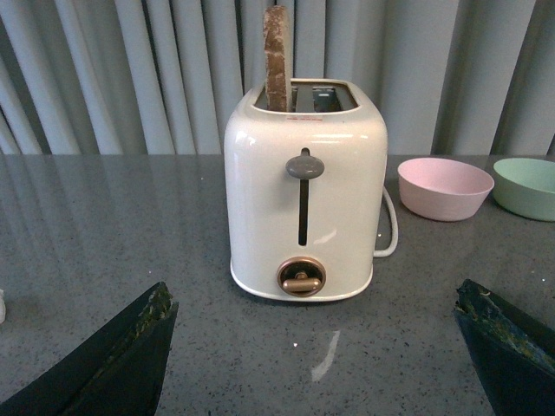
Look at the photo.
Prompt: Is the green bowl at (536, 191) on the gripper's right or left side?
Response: right

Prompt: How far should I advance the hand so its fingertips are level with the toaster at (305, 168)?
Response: 4.5 inches

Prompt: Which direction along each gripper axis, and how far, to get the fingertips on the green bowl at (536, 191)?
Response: right by 11.8 inches / down by 4.4 inches / forward by 11.3 inches

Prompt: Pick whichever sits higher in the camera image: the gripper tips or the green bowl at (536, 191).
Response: the green bowl at (536, 191)

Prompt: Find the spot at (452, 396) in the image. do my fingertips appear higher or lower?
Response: higher

